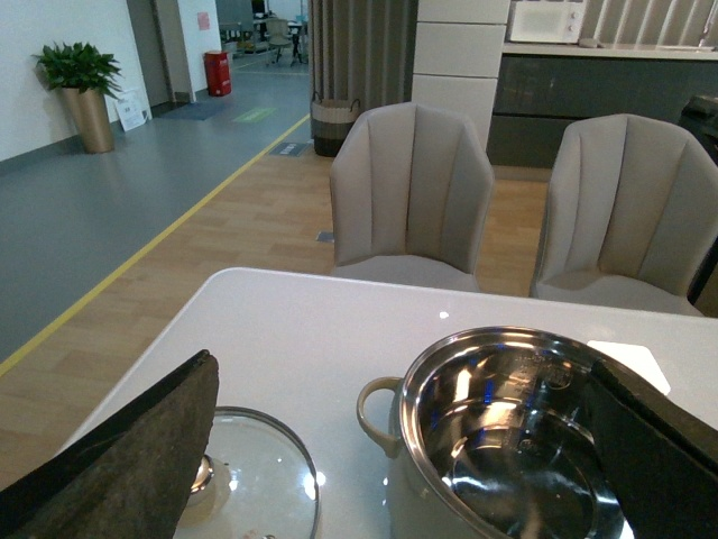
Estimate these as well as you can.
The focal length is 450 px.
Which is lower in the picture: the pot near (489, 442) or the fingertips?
In the picture, the pot near (489, 442) appears lower than the fingertips.
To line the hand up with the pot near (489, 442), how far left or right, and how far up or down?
Translate 12.7 cm to the right and 30.9 cm down.
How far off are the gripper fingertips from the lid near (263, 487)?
I'd put it at 43.2 cm.
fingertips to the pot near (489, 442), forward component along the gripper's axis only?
Roughly 23.4 cm.
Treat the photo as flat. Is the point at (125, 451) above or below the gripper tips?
The point at (125, 451) appears below the gripper tips in the photo.
